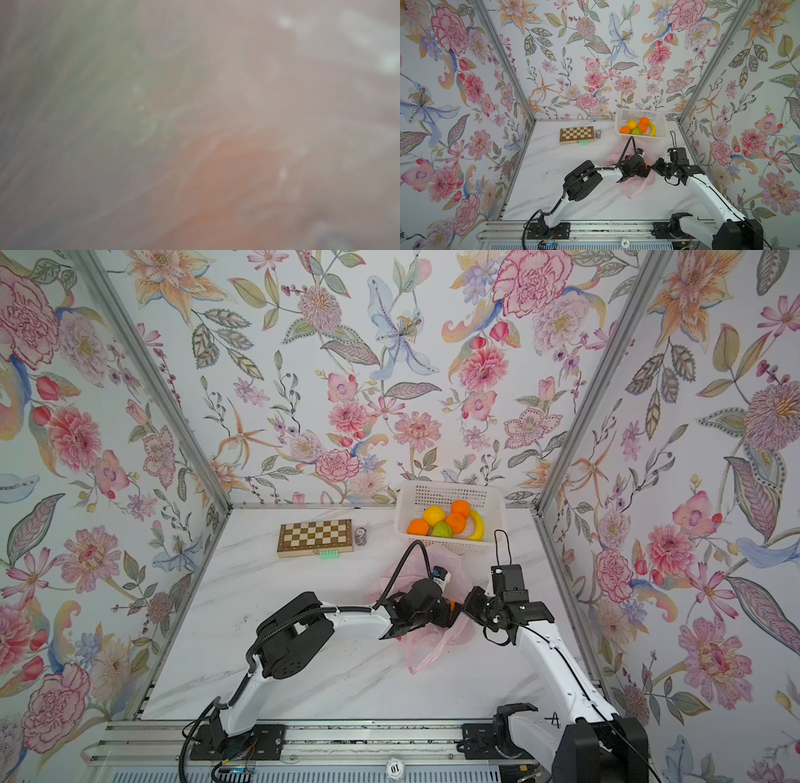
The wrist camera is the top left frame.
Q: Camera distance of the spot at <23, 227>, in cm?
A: ~7.4 centimeters
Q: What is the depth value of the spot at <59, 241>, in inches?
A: ~3.0 inches
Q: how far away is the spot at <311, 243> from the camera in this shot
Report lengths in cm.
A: ~9.9 centimeters
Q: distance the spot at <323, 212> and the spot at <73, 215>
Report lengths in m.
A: ~0.107 meters
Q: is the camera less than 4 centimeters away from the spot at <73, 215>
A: Nope
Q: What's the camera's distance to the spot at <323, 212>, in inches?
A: ~4.8 inches
